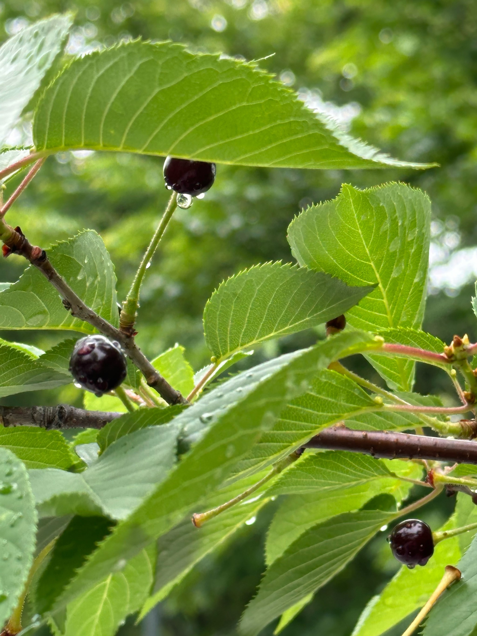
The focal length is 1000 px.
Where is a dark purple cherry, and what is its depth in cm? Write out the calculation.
Pixel: (98, 364)
Edge pixels: (79, 339), (115, 388)
Size in pixels = sqrt((115 - 79)**2 + (388 - 339)**2) = 61 px
True size ~ 1.4 cm
Distance from the camera = focal length * true size / size in pixels = 1000 * 1.4 / 61 = 23.0 cm
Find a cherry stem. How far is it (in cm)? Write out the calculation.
Pixel: (141, 271)
Edge pixels: (122, 330), (174, 192)
Size in pixels = sqrt((174 - 122)**2 + (330 - 192)**2) = 147 px
True size ~ 3.5 cm
Distance from the camera = focal length * true size / size in pixels = 1000 * 3.5 / 147 = 23.8 cm
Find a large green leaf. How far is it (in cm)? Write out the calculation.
Pixel: (189, 111)
Edge pixels: (46, 92), (421, 165)
Size in pixels = sqrt((421 - 46)**2 + (165 - 92)**2) = 382 px
True size ~ 7.8 cm
Distance from the camera = focal length * true size / size in pixels = 1000 * 7.8 / 382 = 20.4 cm
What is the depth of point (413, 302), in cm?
28.2
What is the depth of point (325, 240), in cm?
26.3
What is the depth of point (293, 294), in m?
0.248
